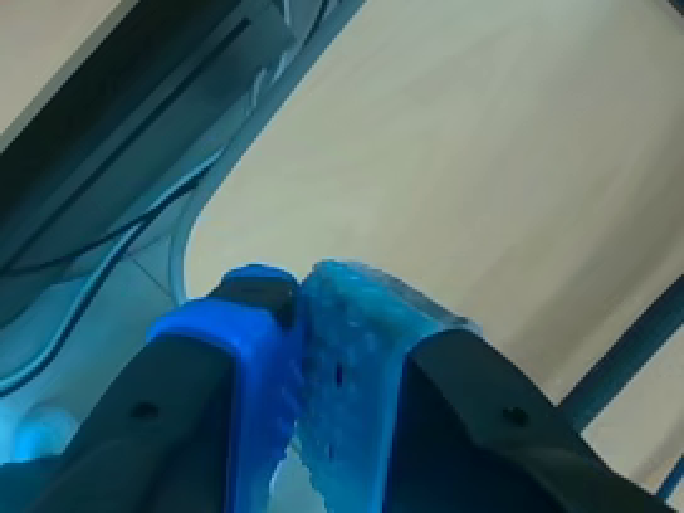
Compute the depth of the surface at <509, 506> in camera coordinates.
I'd say 3.4 in.
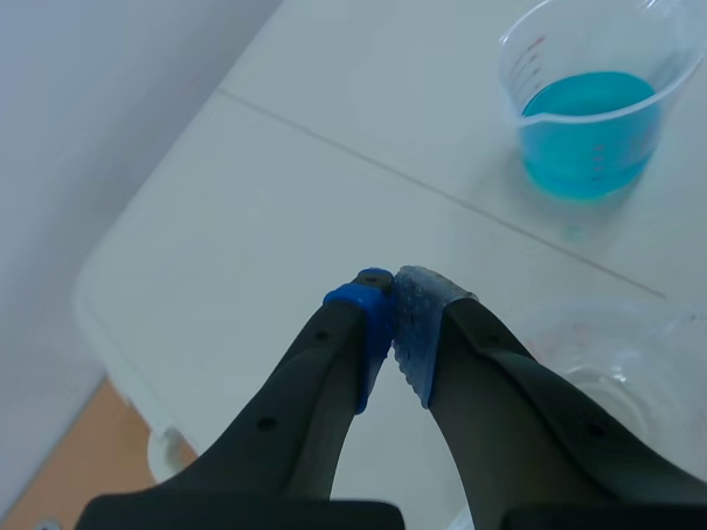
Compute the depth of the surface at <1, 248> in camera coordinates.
I'd say 20.9 in.
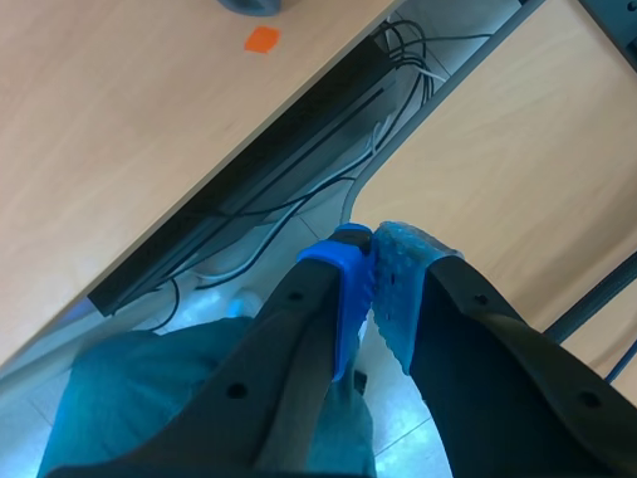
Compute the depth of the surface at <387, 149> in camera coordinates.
I'd say 14.5 in.
